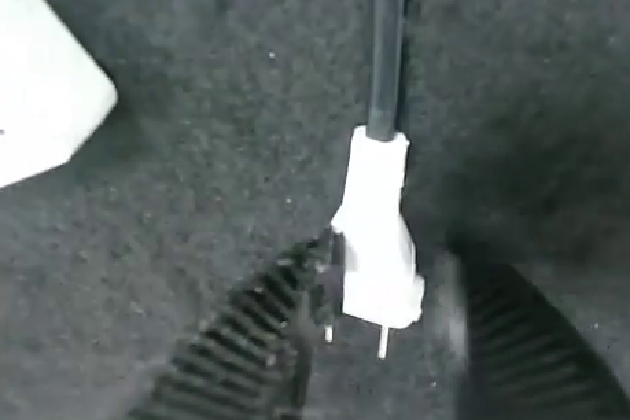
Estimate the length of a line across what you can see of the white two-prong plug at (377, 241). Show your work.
Physical span ≈ 1.3 cm
Edges: (344, 245), (410, 238)
Span in the image = √((410 − 344)² + (245 − 238)²) = 66 px
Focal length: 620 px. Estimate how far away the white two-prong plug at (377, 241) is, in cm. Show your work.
Distance from the camera = focal length × physical span ÷ span in the image = 620 × 1.3 ÷ 66 = 12.2 cm
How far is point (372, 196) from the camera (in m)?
0.12
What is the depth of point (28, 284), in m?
0.15
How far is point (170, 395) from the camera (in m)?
0.09
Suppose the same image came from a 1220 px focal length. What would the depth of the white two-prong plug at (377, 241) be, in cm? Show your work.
Distance from the camera = focal length × physical span ÷ span in the image = 1220 × 1.3 ÷ 66 = 24.0 cm
